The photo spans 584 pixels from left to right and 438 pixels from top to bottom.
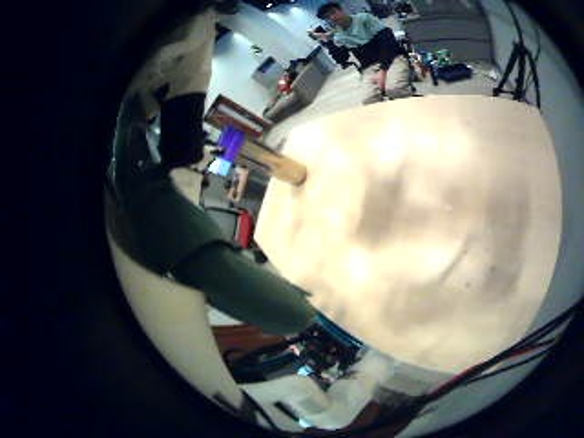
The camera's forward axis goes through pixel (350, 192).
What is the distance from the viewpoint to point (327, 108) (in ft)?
6.884

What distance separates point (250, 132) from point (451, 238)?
4.652 m

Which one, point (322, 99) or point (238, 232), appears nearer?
point (238, 232)

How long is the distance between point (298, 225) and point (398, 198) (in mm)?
389

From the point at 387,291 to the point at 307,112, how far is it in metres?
3.061

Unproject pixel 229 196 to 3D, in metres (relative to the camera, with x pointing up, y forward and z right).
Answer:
(-0.043, 1.410, -1.591)

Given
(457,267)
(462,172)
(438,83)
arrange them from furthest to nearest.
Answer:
(438,83) > (462,172) > (457,267)

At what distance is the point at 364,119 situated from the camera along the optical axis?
48.9cm

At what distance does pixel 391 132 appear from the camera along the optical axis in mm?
403

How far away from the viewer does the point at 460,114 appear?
288 mm

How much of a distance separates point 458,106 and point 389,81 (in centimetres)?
61.0

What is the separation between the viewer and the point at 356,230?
1.211 ft

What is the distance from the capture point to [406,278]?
264 mm

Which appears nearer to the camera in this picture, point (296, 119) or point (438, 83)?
point (438, 83)

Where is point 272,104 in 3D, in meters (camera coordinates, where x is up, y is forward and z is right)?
(2.357, 2.949, -2.090)

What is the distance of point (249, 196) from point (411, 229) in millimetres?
2629

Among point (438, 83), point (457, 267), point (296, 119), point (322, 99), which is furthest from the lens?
point (296, 119)

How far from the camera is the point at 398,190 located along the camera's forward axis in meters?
0.338

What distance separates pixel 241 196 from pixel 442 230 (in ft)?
5.078

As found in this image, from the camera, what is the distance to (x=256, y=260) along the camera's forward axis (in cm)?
167.4

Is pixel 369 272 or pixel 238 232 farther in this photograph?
pixel 238 232

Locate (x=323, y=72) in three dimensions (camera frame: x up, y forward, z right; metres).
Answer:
(2.925, 2.586, -0.651)

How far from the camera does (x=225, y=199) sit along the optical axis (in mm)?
1635
